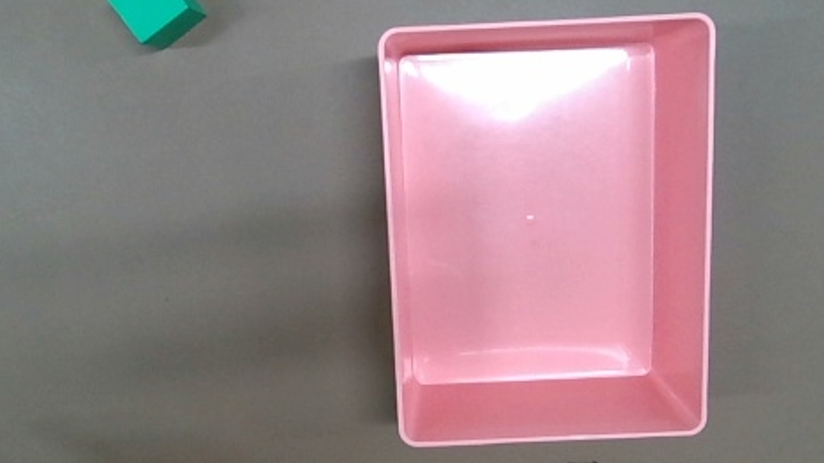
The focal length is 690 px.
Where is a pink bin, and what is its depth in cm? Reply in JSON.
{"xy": [550, 141], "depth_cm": 59.8}
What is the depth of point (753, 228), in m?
0.608
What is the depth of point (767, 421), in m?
0.639
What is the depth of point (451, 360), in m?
0.636
